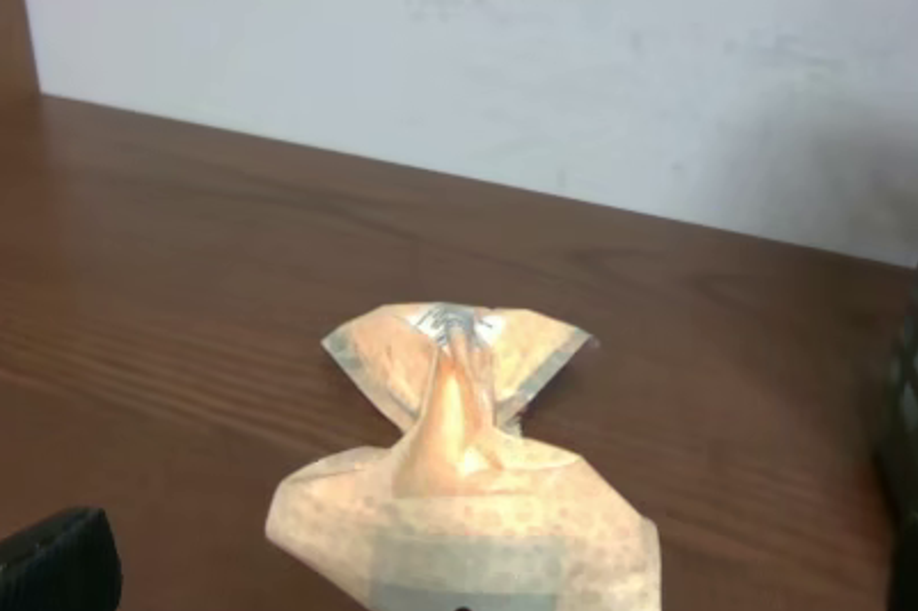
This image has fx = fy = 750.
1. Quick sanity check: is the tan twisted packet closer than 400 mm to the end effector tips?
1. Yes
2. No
1
